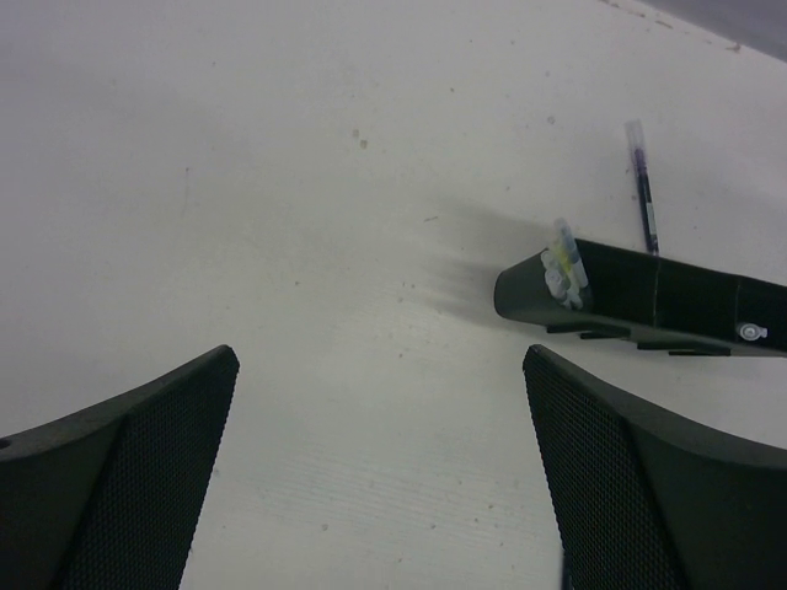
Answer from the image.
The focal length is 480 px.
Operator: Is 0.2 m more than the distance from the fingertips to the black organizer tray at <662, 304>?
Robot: no
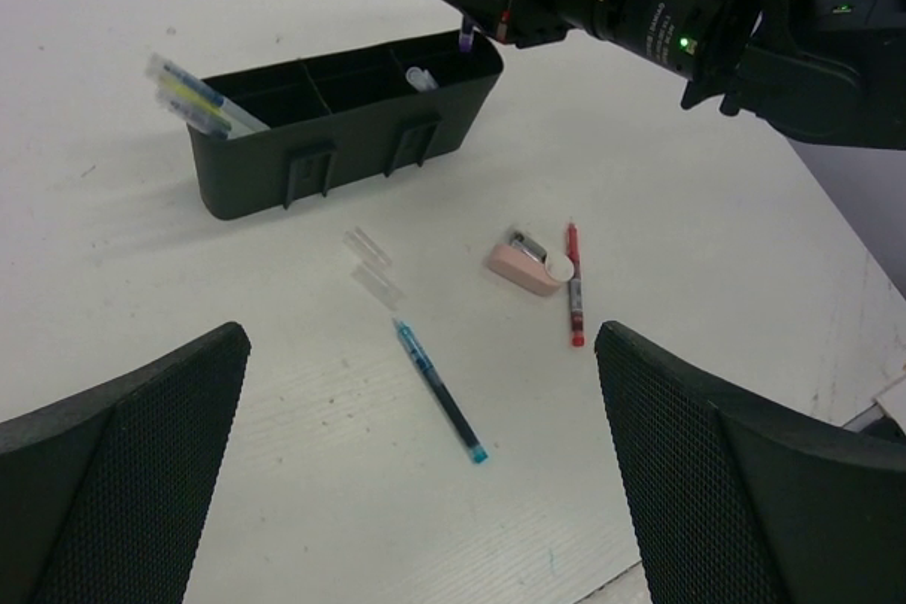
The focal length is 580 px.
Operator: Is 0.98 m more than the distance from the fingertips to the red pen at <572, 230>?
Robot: yes
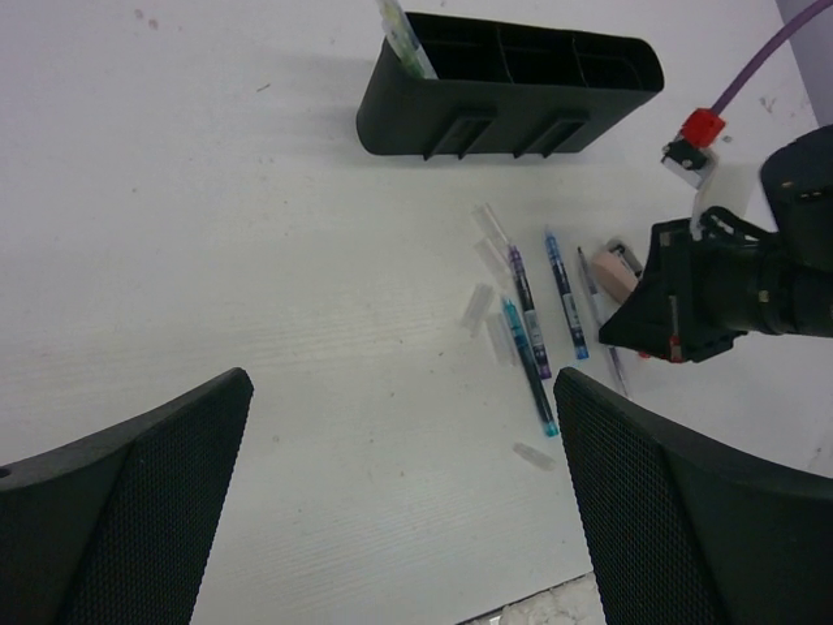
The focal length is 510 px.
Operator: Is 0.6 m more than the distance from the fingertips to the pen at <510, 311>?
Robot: yes
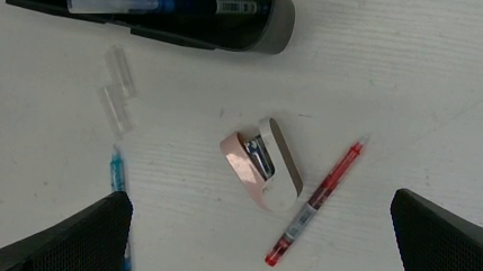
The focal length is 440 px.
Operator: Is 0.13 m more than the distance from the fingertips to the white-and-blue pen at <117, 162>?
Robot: no
